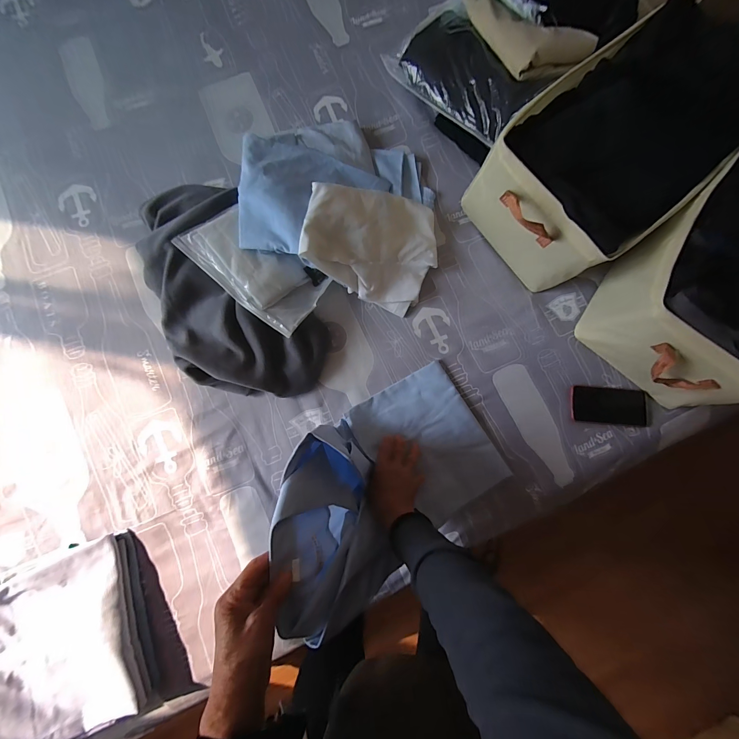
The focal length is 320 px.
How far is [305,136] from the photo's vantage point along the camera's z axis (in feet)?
2.37

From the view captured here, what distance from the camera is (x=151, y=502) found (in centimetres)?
63.4

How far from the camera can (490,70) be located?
2.188 ft

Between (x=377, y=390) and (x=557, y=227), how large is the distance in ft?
1.44

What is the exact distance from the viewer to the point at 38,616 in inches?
22.06

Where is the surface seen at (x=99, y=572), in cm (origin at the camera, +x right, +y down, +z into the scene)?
(-48.2, 36.2, 57.9)

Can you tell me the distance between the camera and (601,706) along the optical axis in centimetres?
23.5

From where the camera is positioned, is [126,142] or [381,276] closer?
[381,276]

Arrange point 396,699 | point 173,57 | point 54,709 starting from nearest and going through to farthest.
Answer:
1. point 396,699
2. point 54,709
3. point 173,57

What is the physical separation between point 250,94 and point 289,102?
0.10m

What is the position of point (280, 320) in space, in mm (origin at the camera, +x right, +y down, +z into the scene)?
(-172, -94, 627)

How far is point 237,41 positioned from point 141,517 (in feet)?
3.61

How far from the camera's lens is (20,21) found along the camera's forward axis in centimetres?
78.2

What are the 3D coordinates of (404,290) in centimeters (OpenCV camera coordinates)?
(7.5, -16.8, 69.1)

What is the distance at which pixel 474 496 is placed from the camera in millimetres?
652

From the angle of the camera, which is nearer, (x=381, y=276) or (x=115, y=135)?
(x=381, y=276)

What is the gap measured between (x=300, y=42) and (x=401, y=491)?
1.05 m

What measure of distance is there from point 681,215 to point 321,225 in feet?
2.10

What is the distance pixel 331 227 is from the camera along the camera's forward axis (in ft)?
2.02

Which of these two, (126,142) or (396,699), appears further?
(126,142)

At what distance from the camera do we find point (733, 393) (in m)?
0.55

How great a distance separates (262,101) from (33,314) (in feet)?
2.28

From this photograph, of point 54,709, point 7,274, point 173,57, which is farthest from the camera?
point 173,57
